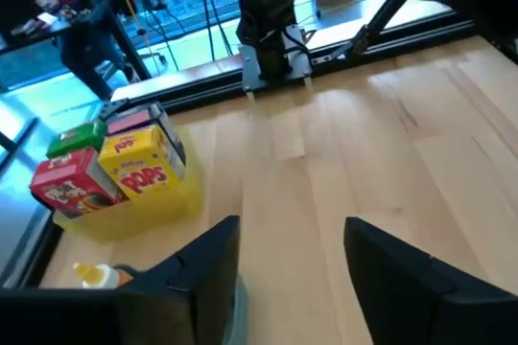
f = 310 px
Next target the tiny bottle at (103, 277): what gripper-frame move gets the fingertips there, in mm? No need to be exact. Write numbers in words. Left: one hundred fifty-one millimetres, then down: one hundred twenty-two millimetres, then forward: one hundred twenty-eight millimetres.
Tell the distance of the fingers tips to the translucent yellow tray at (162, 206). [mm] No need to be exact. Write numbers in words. Three hundred twenty-four millimetres.
